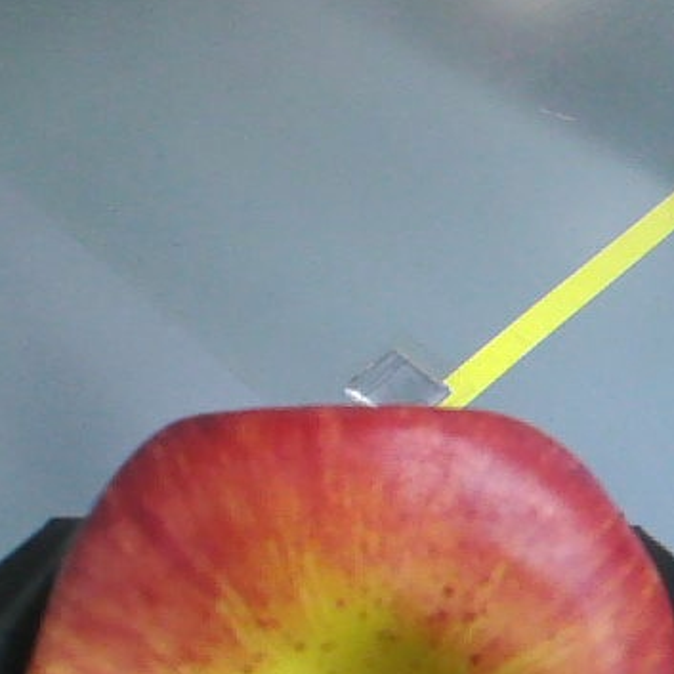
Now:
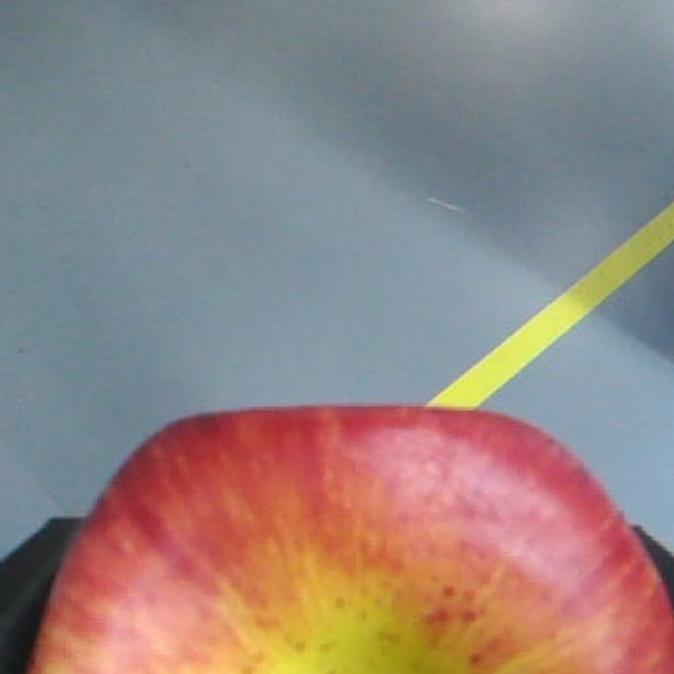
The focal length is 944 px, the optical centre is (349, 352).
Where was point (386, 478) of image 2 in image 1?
moved
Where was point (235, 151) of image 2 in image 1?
[354, 71]
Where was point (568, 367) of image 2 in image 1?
out of view
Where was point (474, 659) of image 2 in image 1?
moved
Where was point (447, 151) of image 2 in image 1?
[555, 67]
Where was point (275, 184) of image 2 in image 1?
[396, 99]
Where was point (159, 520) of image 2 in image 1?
moved
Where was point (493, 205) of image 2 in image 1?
[604, 113]
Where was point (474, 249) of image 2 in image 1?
[591, 151]
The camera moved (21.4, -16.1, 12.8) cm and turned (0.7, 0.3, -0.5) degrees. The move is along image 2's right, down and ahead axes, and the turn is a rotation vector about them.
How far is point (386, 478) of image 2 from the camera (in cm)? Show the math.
Same point in image 1: it moved, so can't triangulate
Depth by eye: about 9.4 cm
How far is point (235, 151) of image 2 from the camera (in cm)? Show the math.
Same point in image 1: (354, 71)
Lens distortion: small
Corrected for the turn = (354, 71) rotated by (-0.7, -0.3, 0.5) degrees = (351, 84)
Disparity in x = 351 - 235 = 116 px
Pixels from centre = 351 - 349 = 2 px
Depth = (focal length * move right - pixels from centre * move ahead) / disparity = (944 * 21.4 - 2 * 12.8) / 116 = (20201.6 - 25.6) / 116 = 20176 / 116 = 173.9 cm
